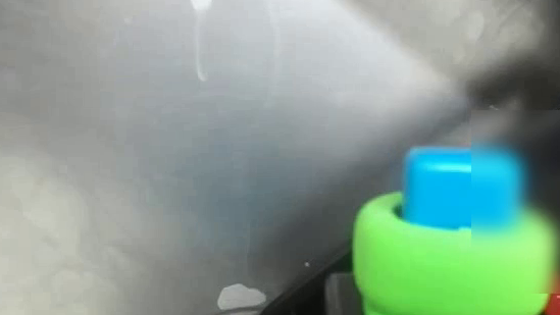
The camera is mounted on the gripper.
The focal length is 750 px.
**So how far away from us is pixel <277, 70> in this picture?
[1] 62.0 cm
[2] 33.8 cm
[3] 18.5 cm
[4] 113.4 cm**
[2] 33.8 cm

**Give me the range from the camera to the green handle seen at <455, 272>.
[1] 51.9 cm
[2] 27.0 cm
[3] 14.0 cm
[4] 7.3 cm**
[3] 14.0 cm

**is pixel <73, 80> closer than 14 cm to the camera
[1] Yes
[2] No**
[2] No

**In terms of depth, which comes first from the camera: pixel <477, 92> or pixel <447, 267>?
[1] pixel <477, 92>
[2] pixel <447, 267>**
[2] pixel <447, 267>

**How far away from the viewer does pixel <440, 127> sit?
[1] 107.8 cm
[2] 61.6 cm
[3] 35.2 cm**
[3] 35.2 cm

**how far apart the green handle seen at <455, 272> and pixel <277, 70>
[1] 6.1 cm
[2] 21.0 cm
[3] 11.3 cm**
[2] 21.0 cm

